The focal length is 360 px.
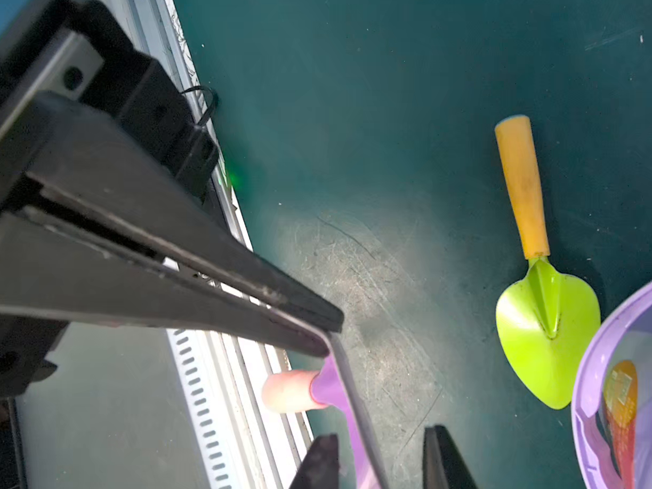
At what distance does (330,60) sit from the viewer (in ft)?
1.16

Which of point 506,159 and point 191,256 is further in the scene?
point 506,159

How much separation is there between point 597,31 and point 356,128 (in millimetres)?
201

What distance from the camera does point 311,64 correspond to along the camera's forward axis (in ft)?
1.19

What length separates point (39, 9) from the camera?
9.5 centimetres

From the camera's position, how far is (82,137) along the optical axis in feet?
0.26

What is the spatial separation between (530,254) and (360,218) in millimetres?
148

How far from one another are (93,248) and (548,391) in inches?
11.56

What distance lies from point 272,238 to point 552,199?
0.26 meters

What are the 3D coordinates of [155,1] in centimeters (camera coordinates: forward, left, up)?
(45.7, 20.0, 26.8)

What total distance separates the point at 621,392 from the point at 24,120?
0.24 metres

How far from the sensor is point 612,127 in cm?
24.8

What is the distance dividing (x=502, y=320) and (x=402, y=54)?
0.758 feet

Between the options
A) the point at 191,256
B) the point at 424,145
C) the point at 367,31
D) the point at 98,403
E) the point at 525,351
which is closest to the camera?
the point at 191,256

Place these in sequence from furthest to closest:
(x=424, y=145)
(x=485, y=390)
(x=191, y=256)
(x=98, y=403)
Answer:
(x=98, y=403) → (x=424, y=145) → (x=485, y=390) → (x=191, y=256)

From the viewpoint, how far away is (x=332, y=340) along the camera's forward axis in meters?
0.11

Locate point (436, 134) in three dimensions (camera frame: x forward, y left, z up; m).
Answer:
(0.305, -0.098, 0.089)

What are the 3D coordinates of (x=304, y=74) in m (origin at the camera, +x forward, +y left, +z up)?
(0.364, 0.019, 0.157)

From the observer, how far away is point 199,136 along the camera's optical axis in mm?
137

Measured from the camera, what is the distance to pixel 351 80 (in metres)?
0.34

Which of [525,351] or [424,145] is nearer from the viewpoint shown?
[525,351]

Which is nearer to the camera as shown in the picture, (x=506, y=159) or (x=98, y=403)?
(x=506, y=159)

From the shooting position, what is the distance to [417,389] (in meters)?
0.31
